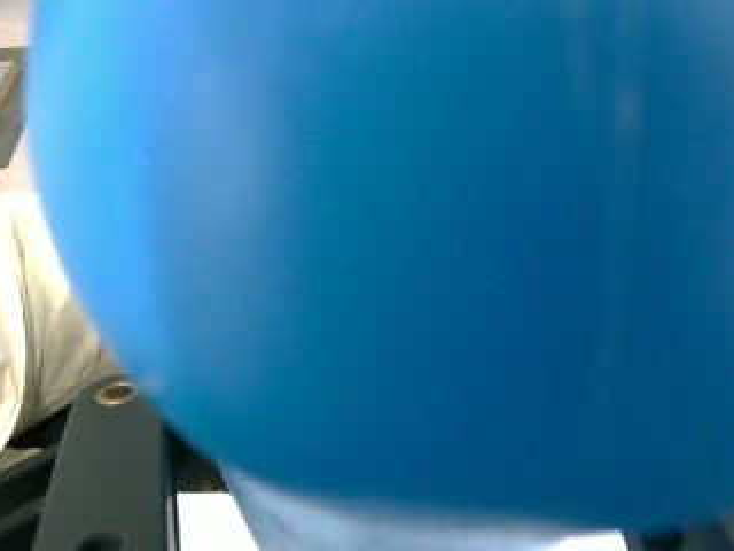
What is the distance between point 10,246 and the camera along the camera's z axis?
355 mm

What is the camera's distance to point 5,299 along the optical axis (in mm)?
334

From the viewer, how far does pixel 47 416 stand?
1.286ft

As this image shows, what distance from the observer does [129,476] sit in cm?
6.2

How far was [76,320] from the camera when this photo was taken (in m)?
0.380

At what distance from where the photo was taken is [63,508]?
56 mm

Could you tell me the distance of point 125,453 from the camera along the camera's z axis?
66mm
